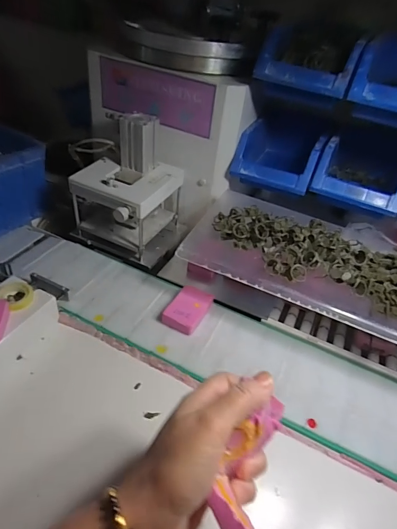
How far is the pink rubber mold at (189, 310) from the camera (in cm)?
48.7
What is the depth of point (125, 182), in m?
0.486
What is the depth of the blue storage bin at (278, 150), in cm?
60.8
